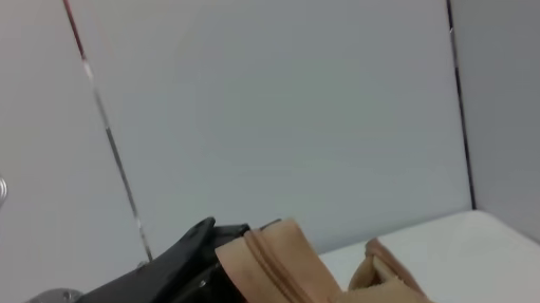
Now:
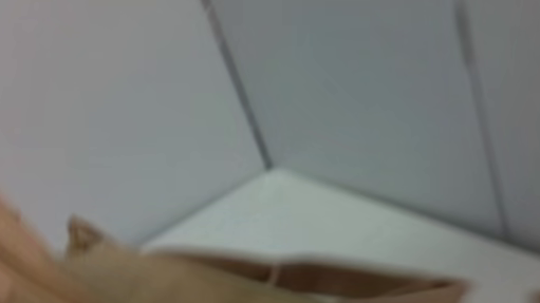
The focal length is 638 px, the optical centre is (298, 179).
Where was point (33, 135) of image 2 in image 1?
[256, 111]
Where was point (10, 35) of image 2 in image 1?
[260, 7]
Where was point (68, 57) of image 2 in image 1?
[309, 40]
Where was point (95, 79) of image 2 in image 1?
[329, 67]
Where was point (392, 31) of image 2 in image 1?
out of view
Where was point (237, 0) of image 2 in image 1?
[505, 11]
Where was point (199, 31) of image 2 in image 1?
[447, 36]
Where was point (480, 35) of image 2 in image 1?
out of view
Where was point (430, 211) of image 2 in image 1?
out of view
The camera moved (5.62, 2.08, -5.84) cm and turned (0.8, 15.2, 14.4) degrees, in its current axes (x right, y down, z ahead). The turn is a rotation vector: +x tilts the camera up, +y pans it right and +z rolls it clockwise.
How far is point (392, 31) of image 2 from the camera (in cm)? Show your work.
Same point in image 1: out of view, so can't triangulate
Estimated depth ≈ 56.9 cm
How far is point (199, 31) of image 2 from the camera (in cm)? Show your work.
Same point in image 1: (447, 36)
Lens distortion: small
Corrected for the turn = (447, 36) rotated by (-0.8, -15.2, -14.4) degrees = (239, 37)
Disparity in x = 239 − 199 = 40 px
Pixels from centre = 239 − 298 = -59 px
Depth = (focal length × move right − pixels from centre × move ahead) ÷ disparity = (638 × 5.62 − (-59) × (-5.84)) ÷ 40 = (3585.56 − 344.56) ÷ 40 = 3241 ÷ 40 = 81.0 cm
